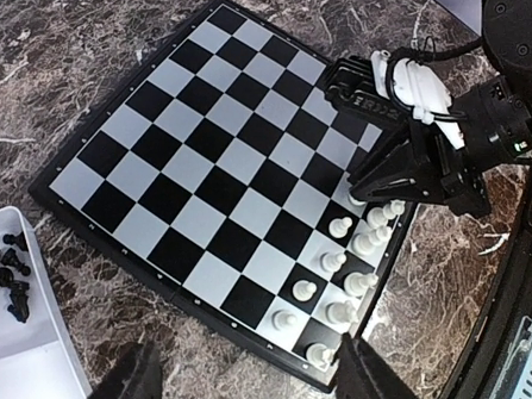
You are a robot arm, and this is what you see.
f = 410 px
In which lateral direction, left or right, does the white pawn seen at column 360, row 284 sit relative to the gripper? right
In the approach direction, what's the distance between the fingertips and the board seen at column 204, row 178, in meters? 0.223
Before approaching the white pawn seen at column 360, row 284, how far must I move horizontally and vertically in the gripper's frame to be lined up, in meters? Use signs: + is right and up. [0.091, -0.134]
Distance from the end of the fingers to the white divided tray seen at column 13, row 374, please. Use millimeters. 253
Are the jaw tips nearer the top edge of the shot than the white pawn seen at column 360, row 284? no
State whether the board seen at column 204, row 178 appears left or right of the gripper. left
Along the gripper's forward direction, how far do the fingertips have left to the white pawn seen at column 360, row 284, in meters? 0.166
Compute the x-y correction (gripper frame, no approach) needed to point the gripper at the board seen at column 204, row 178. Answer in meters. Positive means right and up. [-0.032, -0.070]
